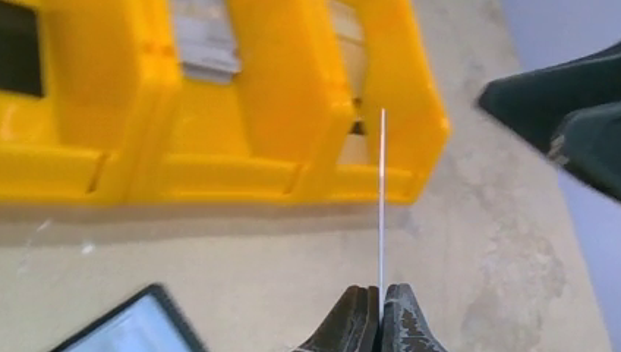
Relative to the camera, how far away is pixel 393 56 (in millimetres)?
489

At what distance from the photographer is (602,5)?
773 mm

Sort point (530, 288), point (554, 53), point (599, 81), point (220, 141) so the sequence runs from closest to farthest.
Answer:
1. point (599, 81)
2. point (220, 141)
3. point (530, 288)
4. point (554, 53)

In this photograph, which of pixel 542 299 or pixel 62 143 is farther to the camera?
pixel 542 299

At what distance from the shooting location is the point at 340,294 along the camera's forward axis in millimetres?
436

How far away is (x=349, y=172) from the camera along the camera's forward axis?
0.41 metres

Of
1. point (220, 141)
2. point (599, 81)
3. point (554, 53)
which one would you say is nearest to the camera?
point (599, 81)

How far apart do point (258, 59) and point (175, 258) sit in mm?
141

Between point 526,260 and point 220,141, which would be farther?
point 526,260

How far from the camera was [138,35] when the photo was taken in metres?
0.30

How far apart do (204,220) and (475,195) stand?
325 mm

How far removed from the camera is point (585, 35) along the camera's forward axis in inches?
30.92

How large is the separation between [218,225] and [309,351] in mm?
295

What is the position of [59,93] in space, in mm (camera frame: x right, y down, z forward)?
(-125, -41, 343)

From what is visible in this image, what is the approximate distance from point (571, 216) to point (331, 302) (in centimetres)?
47.8

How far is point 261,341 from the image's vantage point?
37.8 cm

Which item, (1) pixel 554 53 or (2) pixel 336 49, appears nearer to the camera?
(2) pixel 336 49

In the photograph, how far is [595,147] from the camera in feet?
0.65

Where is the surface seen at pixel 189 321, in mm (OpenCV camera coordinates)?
(-63, 79, 351)

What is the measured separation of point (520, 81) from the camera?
24.7 cm

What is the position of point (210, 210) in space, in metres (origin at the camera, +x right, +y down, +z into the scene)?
(-0.058, 0.021, 0.389)

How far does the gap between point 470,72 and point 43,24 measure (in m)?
0.48

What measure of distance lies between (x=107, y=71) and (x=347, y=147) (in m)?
0.21
